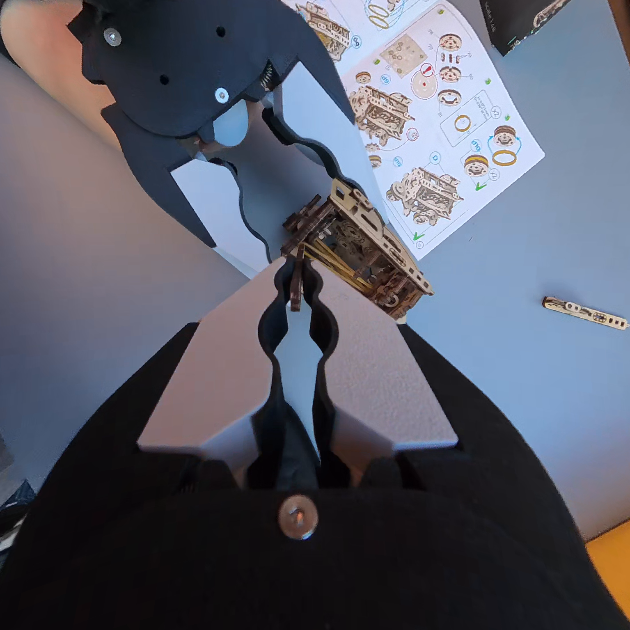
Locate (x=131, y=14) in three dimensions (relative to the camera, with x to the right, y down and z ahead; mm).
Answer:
(-69, -114, 113)

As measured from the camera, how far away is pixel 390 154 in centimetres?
25.3

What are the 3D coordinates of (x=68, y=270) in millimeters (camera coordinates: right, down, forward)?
(-180, -34, 233)

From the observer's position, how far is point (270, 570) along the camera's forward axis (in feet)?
0.158

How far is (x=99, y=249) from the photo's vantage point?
0.234 m

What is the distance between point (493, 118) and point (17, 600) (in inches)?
13.73

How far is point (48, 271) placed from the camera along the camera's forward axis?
0.231 meters

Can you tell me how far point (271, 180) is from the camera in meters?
0.245

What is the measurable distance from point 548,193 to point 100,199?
0.359m

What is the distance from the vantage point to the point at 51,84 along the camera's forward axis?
0.166 m

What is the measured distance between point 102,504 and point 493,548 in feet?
0.201

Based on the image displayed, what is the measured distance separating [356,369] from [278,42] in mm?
147

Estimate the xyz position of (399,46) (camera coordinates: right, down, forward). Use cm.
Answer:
(6.6, -21.1, 24.2)

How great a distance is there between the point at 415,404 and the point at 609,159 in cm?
34.9

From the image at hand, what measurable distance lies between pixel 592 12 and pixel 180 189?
0.372 meters

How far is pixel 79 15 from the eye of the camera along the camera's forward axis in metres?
0.110

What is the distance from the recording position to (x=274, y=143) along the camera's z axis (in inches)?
9.49

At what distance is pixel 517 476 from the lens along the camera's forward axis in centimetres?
6.3
